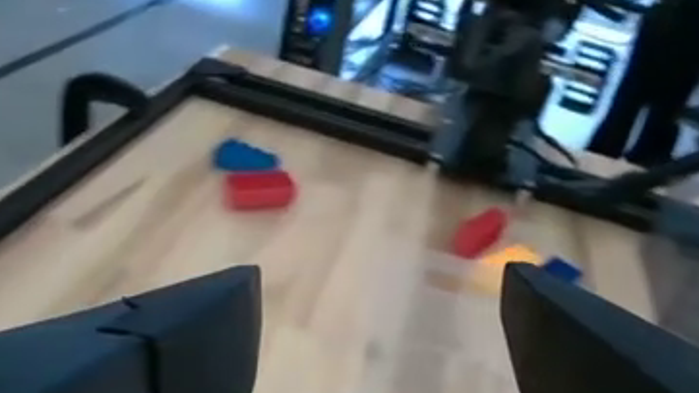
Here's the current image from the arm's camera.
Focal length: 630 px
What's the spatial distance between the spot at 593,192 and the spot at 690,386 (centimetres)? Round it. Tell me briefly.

Just about 72 centimetres.

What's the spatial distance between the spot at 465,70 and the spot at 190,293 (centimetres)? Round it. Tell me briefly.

Just about 48 centimetres.

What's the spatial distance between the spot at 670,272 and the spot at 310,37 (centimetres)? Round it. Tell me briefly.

Just about 227 centimetres.

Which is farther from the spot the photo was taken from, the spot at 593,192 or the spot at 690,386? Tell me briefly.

The spot at 593,192, it's more distant.

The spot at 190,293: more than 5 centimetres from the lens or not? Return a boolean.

true

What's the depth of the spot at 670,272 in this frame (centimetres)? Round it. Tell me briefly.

Roughly 60 centimetres from the viewpoint.

